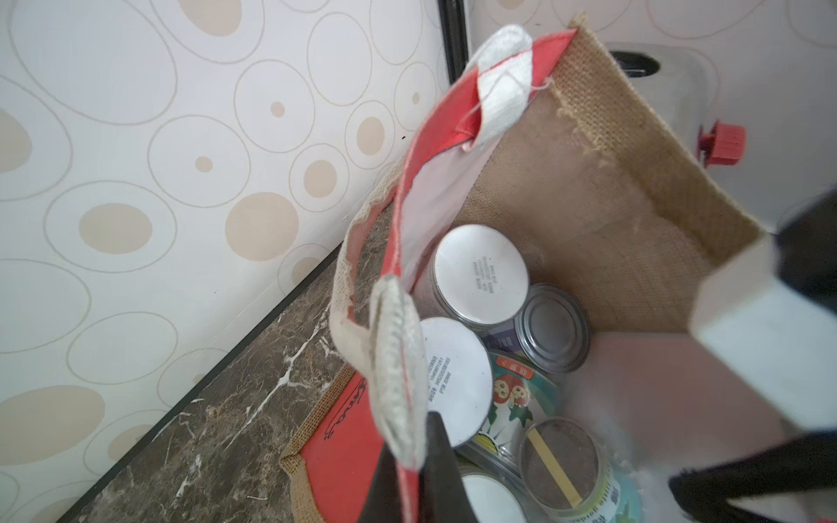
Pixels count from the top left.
Q: Gust hitting the bag located at column 562, row 166 on its centre-facing side: would it move right or left in the photo?
A: right
Q: Which way, left or right, should you tell someone standing behind the camera and facing the same way to turn so the bag located at column 562, row 166 is straight ahead?
A: right
